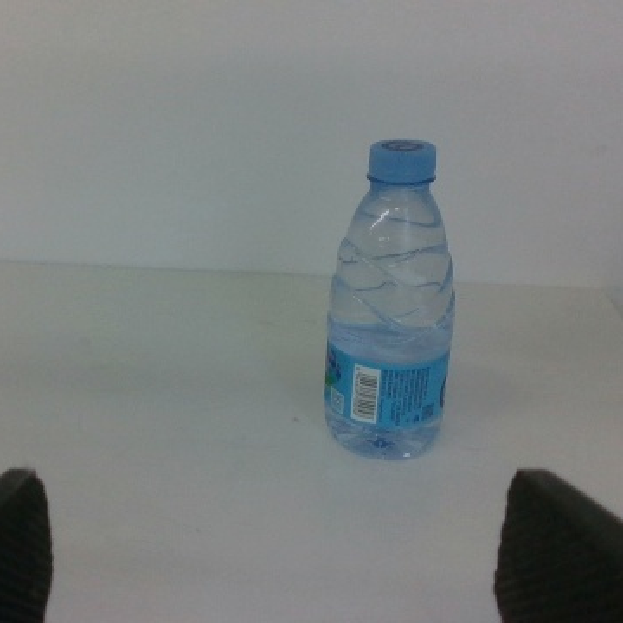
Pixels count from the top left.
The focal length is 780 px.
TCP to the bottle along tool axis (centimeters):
26.1
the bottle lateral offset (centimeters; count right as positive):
6.8
